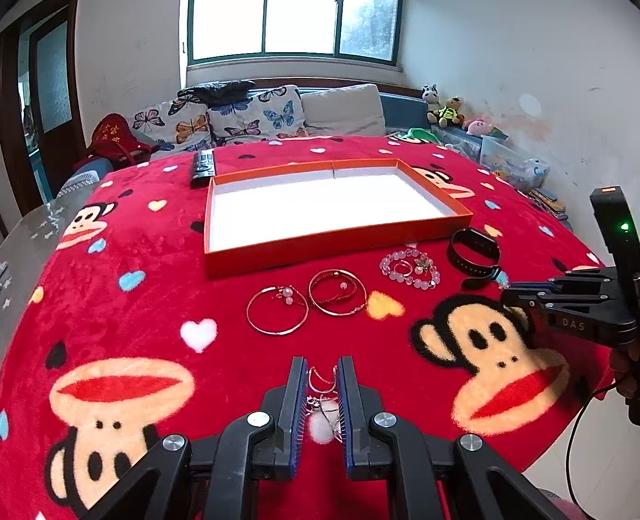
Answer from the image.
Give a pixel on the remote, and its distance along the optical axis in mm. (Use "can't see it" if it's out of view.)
203,167, 447 millimeters
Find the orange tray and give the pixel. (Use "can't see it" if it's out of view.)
333,248
